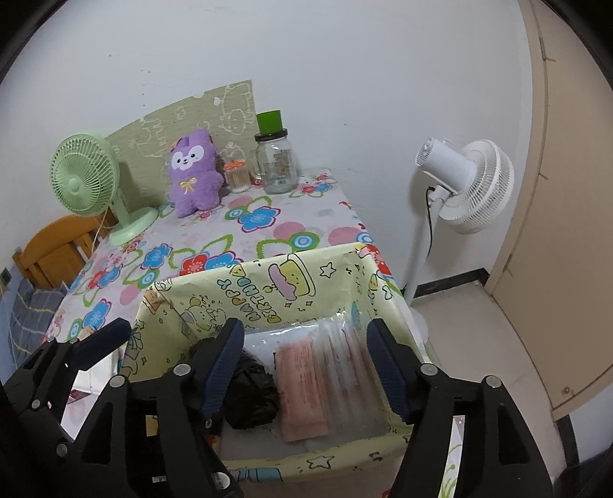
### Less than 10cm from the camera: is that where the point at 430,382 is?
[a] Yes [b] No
a

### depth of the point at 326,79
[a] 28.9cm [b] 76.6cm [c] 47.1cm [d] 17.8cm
c

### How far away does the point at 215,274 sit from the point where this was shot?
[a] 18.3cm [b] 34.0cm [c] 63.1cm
a

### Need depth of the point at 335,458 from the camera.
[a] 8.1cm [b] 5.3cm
a

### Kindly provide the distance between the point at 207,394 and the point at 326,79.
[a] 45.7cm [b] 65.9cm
b

